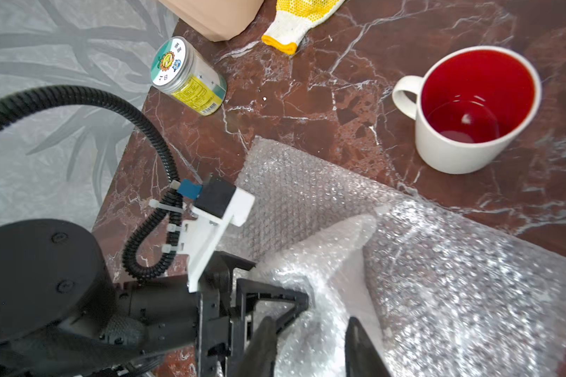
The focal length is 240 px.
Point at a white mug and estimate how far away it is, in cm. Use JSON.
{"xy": [487, 77], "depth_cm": 21.5}
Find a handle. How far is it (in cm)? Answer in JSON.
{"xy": [410, 84], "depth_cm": 23.1}
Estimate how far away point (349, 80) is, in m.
0.332
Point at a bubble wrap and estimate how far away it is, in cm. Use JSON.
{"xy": [475, 297], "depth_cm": 23.0}
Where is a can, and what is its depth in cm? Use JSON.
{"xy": [186, 77], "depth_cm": 35.6}
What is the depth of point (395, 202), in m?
0.276
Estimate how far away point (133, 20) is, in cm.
51.2
